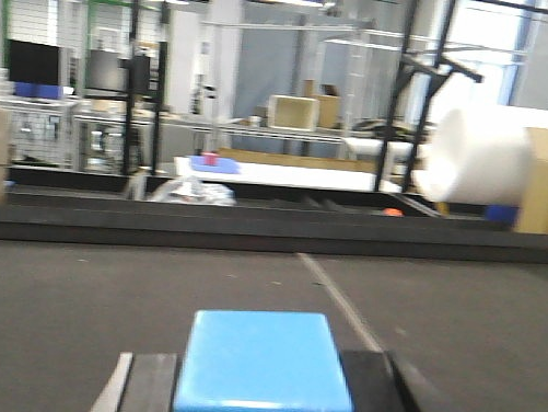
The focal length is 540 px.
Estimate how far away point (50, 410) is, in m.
0.620
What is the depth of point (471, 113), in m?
1.673
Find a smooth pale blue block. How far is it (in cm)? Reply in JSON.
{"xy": [253, 364], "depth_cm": 9.9}
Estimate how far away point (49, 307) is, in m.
0.872
